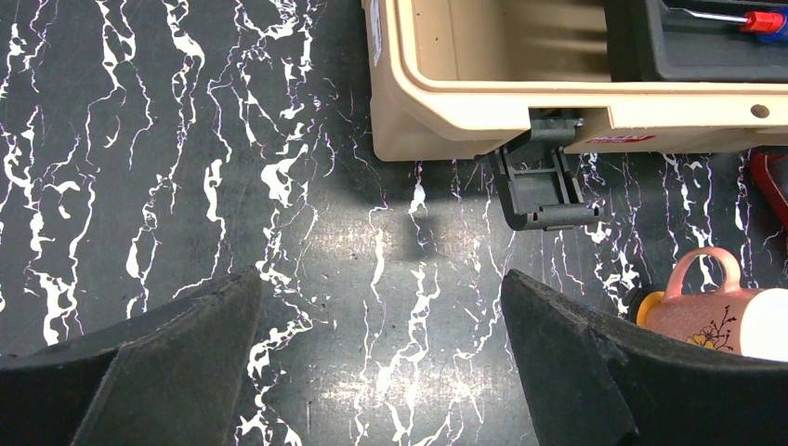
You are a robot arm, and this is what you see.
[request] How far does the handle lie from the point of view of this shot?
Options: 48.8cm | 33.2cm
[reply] 33.2cm
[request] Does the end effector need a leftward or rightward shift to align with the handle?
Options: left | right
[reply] right
